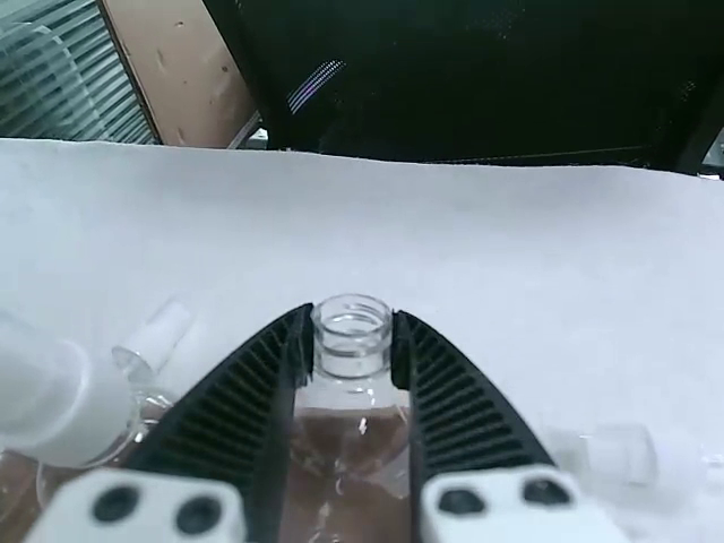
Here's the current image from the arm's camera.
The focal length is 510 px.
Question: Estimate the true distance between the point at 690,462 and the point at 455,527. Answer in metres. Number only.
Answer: 0.183

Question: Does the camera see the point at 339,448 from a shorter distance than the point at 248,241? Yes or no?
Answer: yes

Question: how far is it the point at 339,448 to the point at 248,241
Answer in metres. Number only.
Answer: 0.187

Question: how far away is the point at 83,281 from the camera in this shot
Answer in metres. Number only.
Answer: 0.331

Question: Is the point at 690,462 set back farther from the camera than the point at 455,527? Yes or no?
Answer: yes

